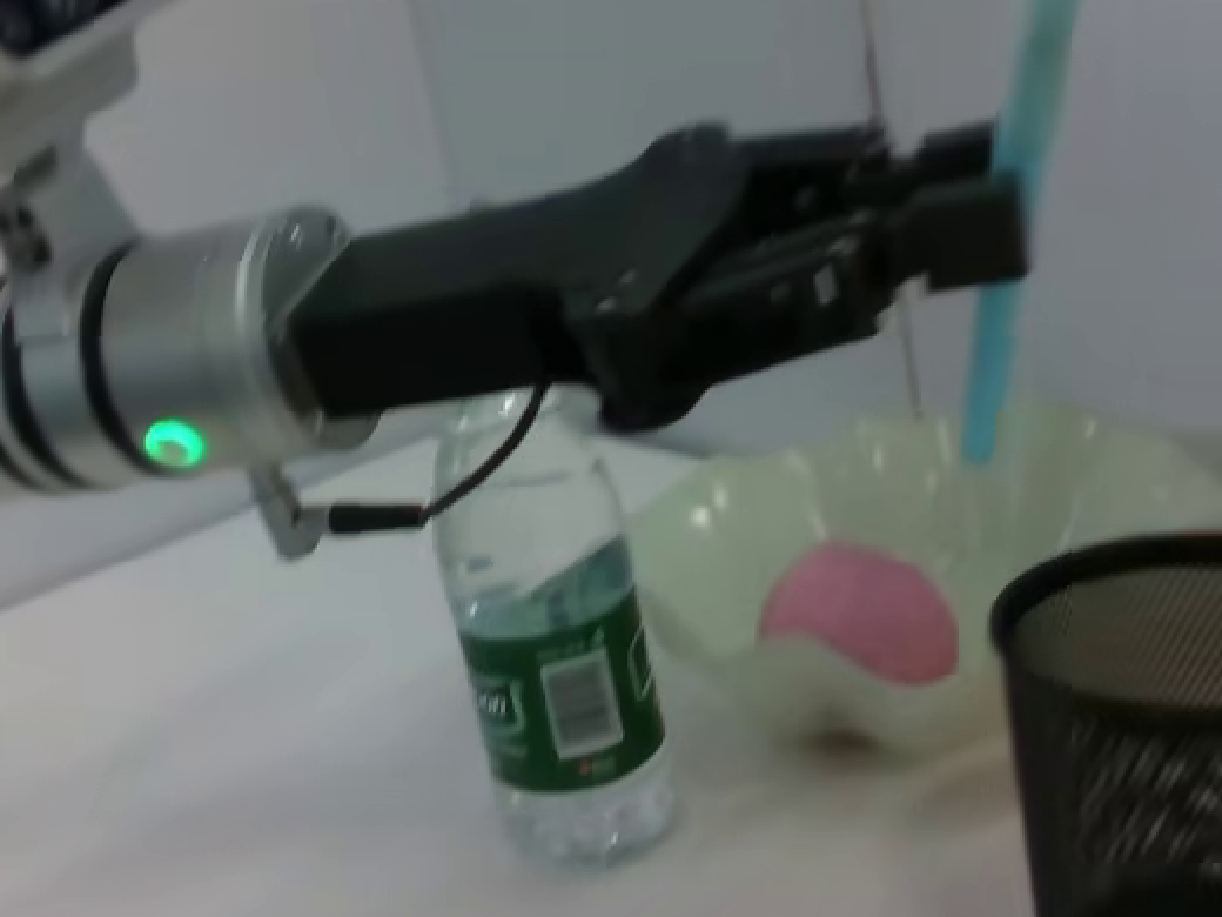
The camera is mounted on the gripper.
* **the pink peach tip-to-tip length:** 60 mm.
* **the green fruit plate or the pink peach farther away:** The green fruit plate.
* **true distance the bottle at (558, 659) to the pink peach at (863, 617):** 105 mm.
